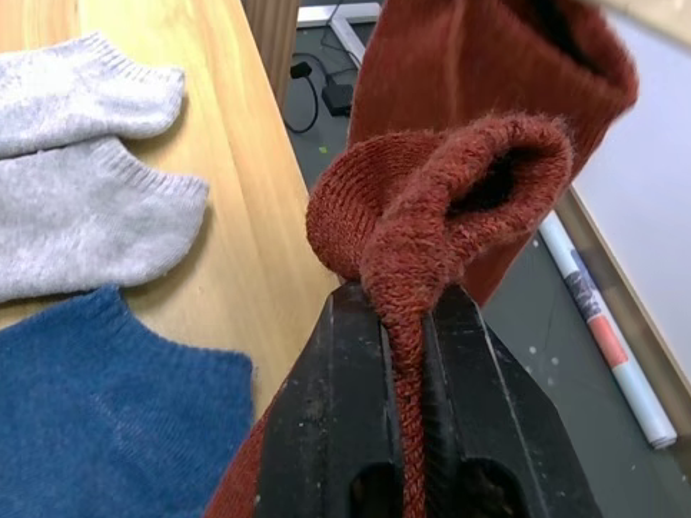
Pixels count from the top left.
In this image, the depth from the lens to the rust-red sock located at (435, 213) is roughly 8 centimeters.
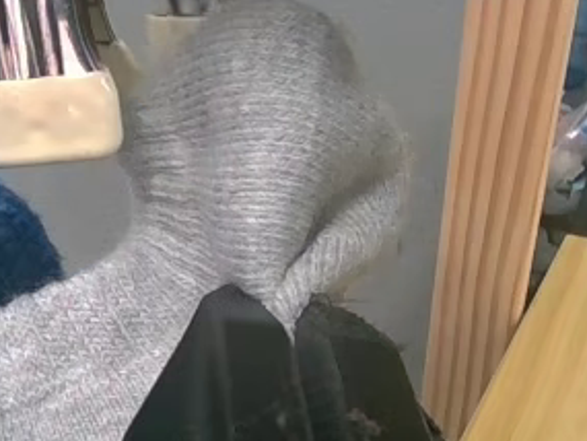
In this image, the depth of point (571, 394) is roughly 37 centimeters.
